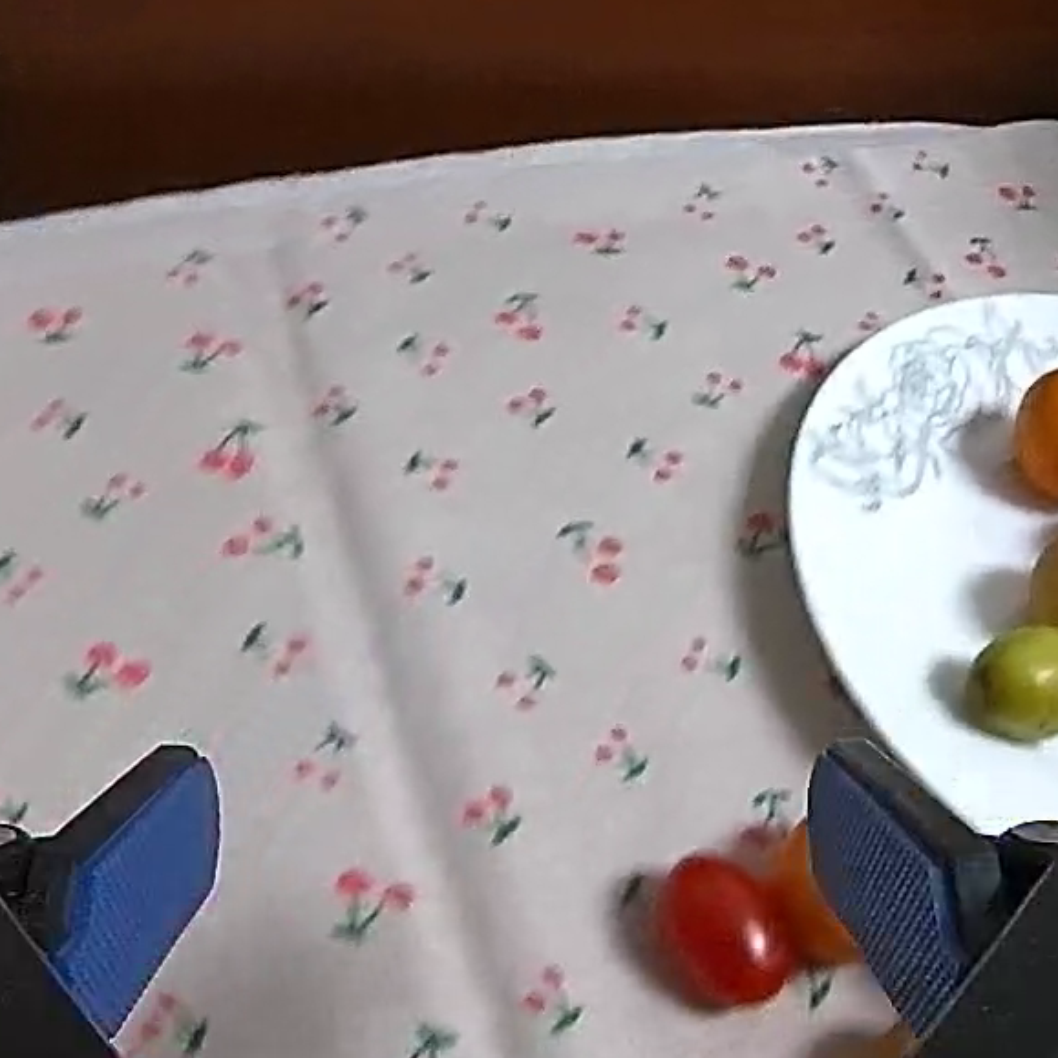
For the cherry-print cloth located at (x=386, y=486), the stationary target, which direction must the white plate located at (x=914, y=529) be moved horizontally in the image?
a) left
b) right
a)
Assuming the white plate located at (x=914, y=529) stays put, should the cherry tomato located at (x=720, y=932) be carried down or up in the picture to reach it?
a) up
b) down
a)
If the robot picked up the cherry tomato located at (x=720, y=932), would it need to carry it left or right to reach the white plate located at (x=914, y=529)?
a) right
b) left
a)
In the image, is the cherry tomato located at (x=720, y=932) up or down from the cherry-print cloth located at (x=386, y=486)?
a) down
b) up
a)
